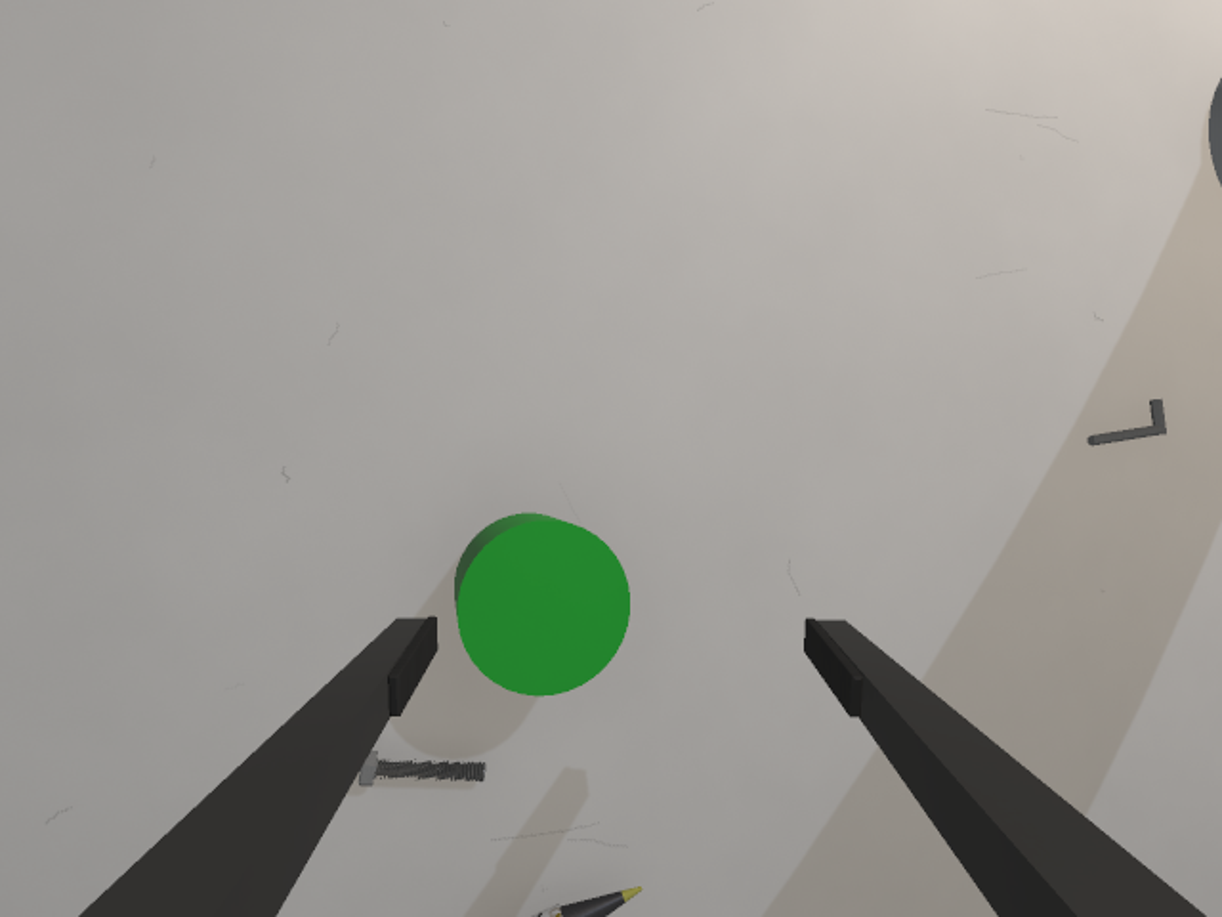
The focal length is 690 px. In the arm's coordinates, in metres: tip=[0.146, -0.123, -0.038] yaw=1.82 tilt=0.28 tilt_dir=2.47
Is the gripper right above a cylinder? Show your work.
Cylinder: at (541, 604)
Spot straight below the gripper: (591, 608)
Offset right in the image: about -0.014 m
Offset up in the image: about 0.002 m
Image right, in the arm's axes = (cos(yaw), sin(yaw)) = (cos(1.82), sin(1.82)) = (-0.247, 0.969)
Image up, in the arm's axes = (-sin(yaw), cos(yaw)) = (-0.969, -0.247)
Move = offset right * image right + offset up * image up = -0.014 * (-0.247, 0.969) + 0.002 * (-0.969, -0.247) = (0.002, -0.014) m
New position = tip + move = (0.146, -0.123) + (0.002, -0.014) = (0.148, -0.137) m
Length of the move = sqrt(0.002^2 + (-0.014)^2) = 0.014 m
Lined up (within 0.02 m)? 0.014 < 0.02, so yes
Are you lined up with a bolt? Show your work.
Bolt: at (419, 770)
Spot straight below the gripper: (591, 608)
Offset right in the image: about -0.046 m
Offset up in the image: about -0.054 m
Image right, in the arm's axes = (cos(yaw), sin(yaw)) = (cos(1.82), sin(1.82)) = (-0.247, 0.969)
Image up, in the arm's axes = (-sin(yaw), cos(yaw)) = (-0.969, -0.247)
Move = offset right * image right + offset up * image up = -0.046 * (-0.247, 0.969) + (-0.054) * (-0.969, -0.247) = (0.064, -0.031) m
New position = tip + move = (0.146, -0.123) + (0.064, -0.031) = (0.210, -0.154) m
Length of the move = sqrt(0.064^2 + (-0.031)^2) = 0.071 m
Lined up (within 0.02 m)? 0.071 >= 0.02, so no
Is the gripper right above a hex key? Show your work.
Hex key: at (1135, 432)
Spot straight below the gripper: (591, 608)
Offset right in the image: about 0.238 m
Offset up in the image: about 0.057 m
Image right, in the arm's axes = (cos(yaw), sin(yaw)) = (cos(1.82), sin(1.82)) = (-0.247, 0.969)
Image up, in the arm's axes = (-sin(yaw), cos(yaw)) = (-0.969, -0.247)
Move = offset right * image right + offset up * image up = 0.238 * (-0.247, 0.969) + 0.057 * (-0.969, -0.247) = (-0.114, 0.217) m
New position = tip + move = (0.146, -0.123) + (-0.114, 0.217) = (0.032, 0.094) m
Length of the move = sqrt((-0.114)^2 + 0.217^2) = 0.245 m
Lined up (within 0.02 m)? 0.245 >= 0.02, so no
